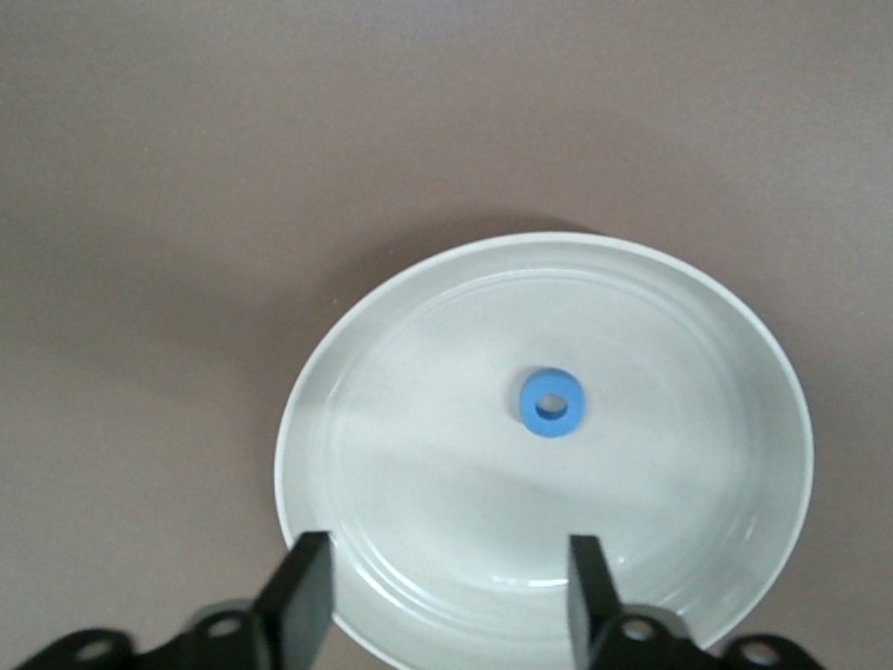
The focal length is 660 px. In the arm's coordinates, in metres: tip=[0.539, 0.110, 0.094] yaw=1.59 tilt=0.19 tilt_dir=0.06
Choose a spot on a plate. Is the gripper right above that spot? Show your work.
Plate: at (411, 454)
Where the gripper would land: (464, 411)
Offset right in the image ≈ -0.021 m
Offset up in the image ≈ -0.019 m
Image right, in the arm's axes = (cos(yaw), sin(yaw)) = (cos(1.59), sin(1.59)) = (-0.019, 1.000)
Image up, in the arm's axes = (-sin(yaw), cos(yaw)) = (-1.000, -0.019)
Move = offset right * image right + offset up * image up = -0.021 * (-0.019, 1.000) + (-0.019) * (-1.000, -0.019) = (0.019, -0.021) m
New position = tip + move = (0.539, 0.110) + (0.019, -0.021) = (0.558, 0.089) m
Length of the move = sqrt(0.019^2 + (-0.021)^2) = 0.028 m
Lined up (within 0.02 m)? 0.028 >= 0.02, so no
